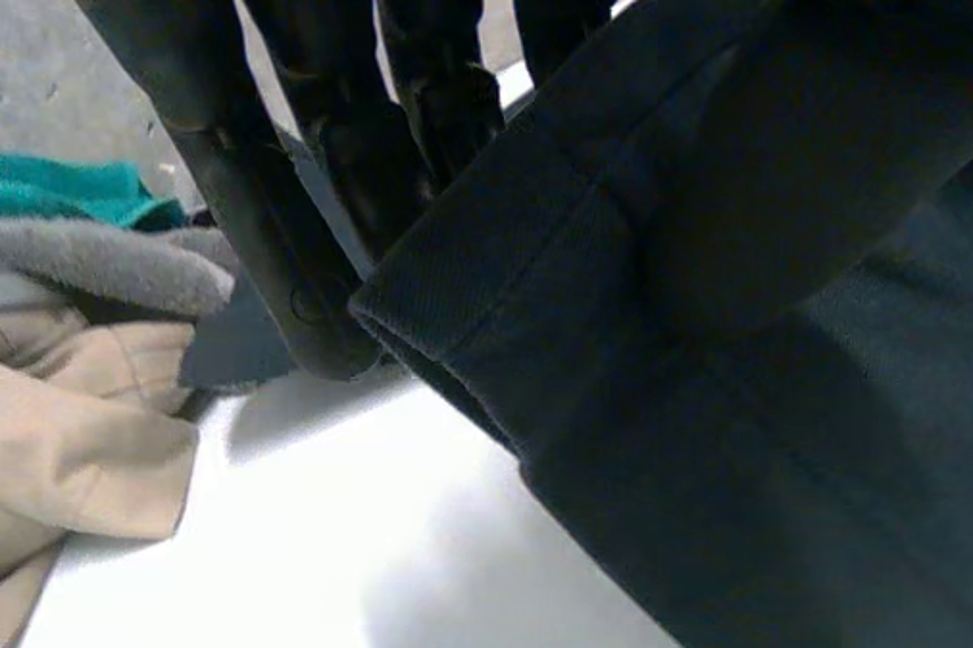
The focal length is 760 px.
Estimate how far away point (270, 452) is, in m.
0.302
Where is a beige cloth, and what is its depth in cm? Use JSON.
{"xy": [49, 439], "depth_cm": 26.7}
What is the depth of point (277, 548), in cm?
25.2
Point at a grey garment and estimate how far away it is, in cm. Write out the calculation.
Pixel: (164, 275)
Endpoints: (74, 292), (79, 221)
Size in the image = √((79 − 74)² + (292 − 221)²) = 71 px
Physical size ≈ 3.0 cm
Distance = focal length × physical size / size in the image = 760 × 3.0 / 71 = 32.1 cm
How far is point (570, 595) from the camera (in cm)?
19.0
